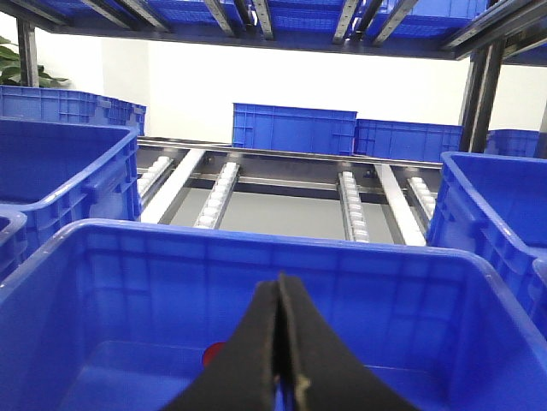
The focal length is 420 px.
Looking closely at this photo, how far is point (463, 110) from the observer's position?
167.6 cm

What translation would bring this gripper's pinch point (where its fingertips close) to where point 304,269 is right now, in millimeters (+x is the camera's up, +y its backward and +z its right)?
(-43, -316, 28)

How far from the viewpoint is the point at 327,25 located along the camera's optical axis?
65.26 inches

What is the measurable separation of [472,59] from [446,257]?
1497 mm

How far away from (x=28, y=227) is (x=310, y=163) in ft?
2.324

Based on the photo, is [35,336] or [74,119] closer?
[35,336]

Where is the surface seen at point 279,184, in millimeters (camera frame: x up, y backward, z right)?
(31, -1054, 6)

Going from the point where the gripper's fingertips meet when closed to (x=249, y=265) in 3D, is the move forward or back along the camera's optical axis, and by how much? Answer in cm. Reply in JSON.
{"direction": "forward", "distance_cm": 31.9}

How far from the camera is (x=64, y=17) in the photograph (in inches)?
69.14

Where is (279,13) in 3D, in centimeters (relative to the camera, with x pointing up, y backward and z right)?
(67.2, -154.6, 1.1)

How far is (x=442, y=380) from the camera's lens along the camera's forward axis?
0.458 m

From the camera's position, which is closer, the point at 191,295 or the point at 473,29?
the point at 191,295

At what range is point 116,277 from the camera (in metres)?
0.456

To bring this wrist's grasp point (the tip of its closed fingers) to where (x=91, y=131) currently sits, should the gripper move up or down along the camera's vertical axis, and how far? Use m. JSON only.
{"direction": "up", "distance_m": 0.144}

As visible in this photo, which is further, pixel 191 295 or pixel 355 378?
pixel 191 295

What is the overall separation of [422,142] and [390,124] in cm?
14.6

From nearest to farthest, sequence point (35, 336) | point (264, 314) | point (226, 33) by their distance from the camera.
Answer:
point (264, 314), point (35, 336), point (226, 33)

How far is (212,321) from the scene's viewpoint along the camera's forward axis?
47.2 cm

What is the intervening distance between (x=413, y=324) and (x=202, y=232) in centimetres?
24.6

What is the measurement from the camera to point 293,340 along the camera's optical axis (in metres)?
0.085

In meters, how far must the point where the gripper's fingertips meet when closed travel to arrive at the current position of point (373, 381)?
0.050

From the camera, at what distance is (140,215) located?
2.475 feet

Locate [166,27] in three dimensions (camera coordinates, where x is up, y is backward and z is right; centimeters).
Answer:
(70.2, -175.6, -46.0)

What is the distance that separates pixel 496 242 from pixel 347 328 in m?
0.201

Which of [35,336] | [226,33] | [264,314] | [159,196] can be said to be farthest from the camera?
[226,33]

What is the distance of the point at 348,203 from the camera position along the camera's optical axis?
2.850ft

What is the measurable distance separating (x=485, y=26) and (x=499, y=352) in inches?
53.72
